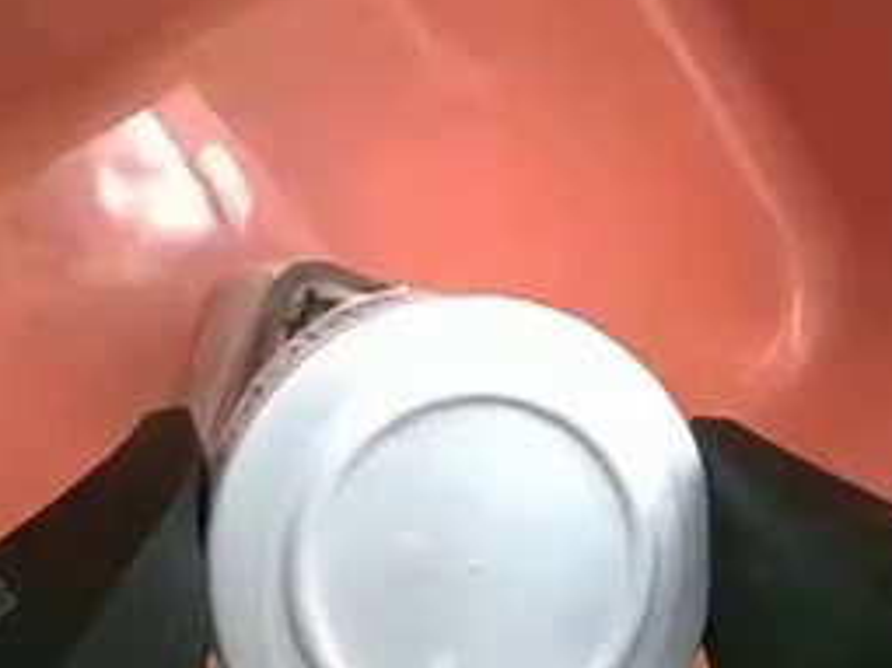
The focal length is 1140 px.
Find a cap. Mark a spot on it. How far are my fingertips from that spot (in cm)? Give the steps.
Where the fingertips would meet: at (458, 465), depth ≈ 10.9 cm
Cap: at (456, 540), depth ≈ 9.1 cm
Forward = object depth - fingertip depth = 9.1 - 10.9 = -1.8 cm
Right of the fingertips ≈ -0.2 cm
Down from the fingertips ≈ 0.3 cm
Distance = √(forward² + right² + down²) = √((-1.8)² + (-0.2)² + 0.3²) = 1.8 cm
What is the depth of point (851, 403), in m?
0.205
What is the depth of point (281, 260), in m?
0.200
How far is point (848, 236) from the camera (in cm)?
21.5
